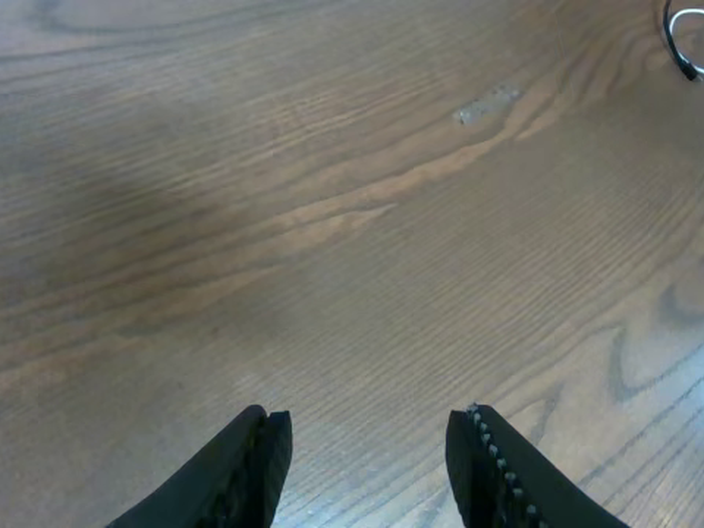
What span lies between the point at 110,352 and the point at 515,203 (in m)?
0.319

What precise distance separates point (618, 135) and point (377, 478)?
1.295 feet

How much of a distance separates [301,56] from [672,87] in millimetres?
412

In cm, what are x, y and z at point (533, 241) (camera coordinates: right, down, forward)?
(15.0, -1.9, 38.8)

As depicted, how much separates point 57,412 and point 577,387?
34.2cm

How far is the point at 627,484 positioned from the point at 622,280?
0.530 feet

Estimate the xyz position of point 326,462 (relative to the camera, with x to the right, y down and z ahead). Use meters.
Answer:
(-0.015, 0.122, 0.292)

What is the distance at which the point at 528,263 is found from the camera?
379 millimetres

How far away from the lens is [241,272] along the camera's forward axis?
0.320 meters

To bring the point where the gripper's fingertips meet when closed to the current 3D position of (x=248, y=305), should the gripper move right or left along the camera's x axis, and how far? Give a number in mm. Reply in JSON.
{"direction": "left", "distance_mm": 70}

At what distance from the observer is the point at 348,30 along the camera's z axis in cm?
41.9

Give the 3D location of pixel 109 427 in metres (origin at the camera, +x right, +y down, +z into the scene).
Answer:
(-0.136, 0.092, 0.271)

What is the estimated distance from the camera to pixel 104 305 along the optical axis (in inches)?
11.52

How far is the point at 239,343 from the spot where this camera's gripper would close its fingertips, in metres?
0.222

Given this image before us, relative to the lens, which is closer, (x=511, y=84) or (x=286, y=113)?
(x=286, y=113)

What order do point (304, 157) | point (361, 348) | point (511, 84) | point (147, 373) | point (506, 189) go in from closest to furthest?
point (147, 373) < point (361, 348) < point (304, 157) < point (506, 189) < point (511, 84)

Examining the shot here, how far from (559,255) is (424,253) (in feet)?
0.400

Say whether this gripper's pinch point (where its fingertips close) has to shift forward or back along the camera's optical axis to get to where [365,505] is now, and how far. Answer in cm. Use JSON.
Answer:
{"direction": "forward", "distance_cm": 19.3}

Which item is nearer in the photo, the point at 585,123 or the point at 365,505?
the point at 365,505

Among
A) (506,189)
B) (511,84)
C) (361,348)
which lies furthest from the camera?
(511,84)

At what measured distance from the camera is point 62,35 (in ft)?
1.144

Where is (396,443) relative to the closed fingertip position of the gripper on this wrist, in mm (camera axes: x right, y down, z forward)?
(26, 82, 210)

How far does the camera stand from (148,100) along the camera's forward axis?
13.70 inches

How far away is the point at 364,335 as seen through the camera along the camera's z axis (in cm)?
32.6

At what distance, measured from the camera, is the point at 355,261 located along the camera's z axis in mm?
343

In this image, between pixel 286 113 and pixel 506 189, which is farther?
pixel 506 189

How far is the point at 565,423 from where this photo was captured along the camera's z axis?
1.112 feet
